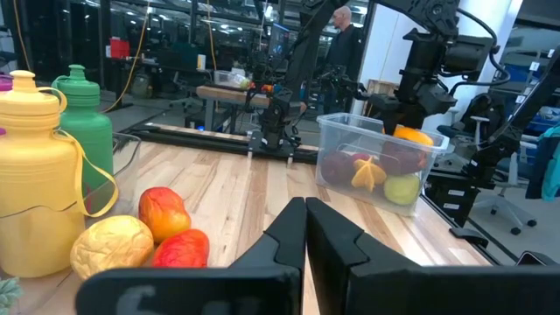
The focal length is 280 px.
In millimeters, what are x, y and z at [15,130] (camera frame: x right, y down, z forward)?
(-240, -27, 253)

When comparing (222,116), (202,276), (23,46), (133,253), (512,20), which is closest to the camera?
(202,276)

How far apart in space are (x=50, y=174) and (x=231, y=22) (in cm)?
451.4

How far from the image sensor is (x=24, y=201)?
25.7 cm

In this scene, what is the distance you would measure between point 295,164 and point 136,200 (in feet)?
1.333

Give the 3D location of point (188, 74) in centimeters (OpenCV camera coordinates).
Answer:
(-143.4, -131.6, 433.9)

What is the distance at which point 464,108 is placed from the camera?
3.491 m

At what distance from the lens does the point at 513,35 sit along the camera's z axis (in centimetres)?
361.7

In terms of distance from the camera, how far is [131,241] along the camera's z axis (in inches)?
11.21

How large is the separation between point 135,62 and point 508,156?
4712 mm

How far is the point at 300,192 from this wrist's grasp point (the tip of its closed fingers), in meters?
0.487

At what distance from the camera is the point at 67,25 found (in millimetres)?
4120

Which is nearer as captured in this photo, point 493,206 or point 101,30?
point 493,206

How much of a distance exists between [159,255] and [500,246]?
2.670 metres

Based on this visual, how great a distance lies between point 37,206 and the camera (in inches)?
10.23

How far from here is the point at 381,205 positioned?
58.1cm

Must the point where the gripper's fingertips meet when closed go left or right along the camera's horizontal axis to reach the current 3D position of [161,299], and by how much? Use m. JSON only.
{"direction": "left", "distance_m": 0.025}

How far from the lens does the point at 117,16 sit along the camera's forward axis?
4.169 metres

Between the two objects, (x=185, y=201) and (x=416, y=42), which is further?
(x=416, y=42)

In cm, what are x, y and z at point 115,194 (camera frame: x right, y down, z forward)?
(-19.3, 4.0, 32.8)

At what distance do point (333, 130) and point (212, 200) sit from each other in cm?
27.9

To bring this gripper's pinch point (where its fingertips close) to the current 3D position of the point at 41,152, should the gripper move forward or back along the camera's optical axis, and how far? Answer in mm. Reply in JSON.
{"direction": "forward", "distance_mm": 150}

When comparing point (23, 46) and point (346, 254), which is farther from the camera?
point (23, 46)

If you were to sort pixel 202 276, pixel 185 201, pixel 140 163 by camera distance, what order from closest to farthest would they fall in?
pixel 202 276, pixel 185 201, pixel 140 163

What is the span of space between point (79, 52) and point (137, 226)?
5.185 m

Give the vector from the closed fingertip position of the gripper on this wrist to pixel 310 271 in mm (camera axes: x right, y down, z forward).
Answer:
(26, 122, 249)

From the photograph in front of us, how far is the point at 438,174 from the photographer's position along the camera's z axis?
77.9 cm
